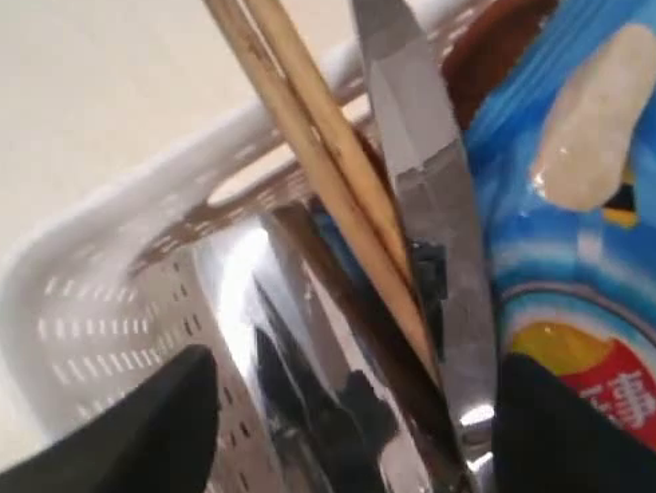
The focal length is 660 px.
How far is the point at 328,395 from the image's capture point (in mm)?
147

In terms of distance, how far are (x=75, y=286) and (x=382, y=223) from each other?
0.067 metres

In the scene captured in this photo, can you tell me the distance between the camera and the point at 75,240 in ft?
0.423

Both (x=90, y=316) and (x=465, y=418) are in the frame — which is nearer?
(x=465, y=418)

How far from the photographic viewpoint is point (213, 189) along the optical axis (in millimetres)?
144

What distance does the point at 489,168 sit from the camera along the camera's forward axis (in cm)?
14.3

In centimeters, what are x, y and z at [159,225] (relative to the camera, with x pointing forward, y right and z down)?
(14.6, -3.7, -0.5)

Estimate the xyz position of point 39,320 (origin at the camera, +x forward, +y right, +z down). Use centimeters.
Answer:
(13.0, -5.6, 1.4)

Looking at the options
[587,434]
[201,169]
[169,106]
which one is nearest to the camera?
[587,434]

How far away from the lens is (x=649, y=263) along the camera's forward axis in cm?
11.3

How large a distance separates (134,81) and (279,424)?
0.130 metres

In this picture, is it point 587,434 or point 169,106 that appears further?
point 169,106

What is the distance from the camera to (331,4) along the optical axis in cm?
22.5

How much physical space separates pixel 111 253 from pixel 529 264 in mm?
88

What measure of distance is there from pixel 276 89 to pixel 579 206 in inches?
2.35

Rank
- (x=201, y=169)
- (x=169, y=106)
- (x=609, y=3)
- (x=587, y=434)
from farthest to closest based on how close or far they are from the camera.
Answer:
(x=169, y=106) → (x=201, y=169) → (x=609, y=3) → (x=587, y=434)

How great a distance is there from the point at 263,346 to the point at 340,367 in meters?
0.018

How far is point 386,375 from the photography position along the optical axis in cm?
14.7

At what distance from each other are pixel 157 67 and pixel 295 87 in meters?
0.117

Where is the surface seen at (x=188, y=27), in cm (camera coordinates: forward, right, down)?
(22.2, -4.7, -7.4)

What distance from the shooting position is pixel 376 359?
0.485 feet

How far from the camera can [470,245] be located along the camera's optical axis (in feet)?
0.387

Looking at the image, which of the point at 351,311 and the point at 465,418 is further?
the point at 351,311
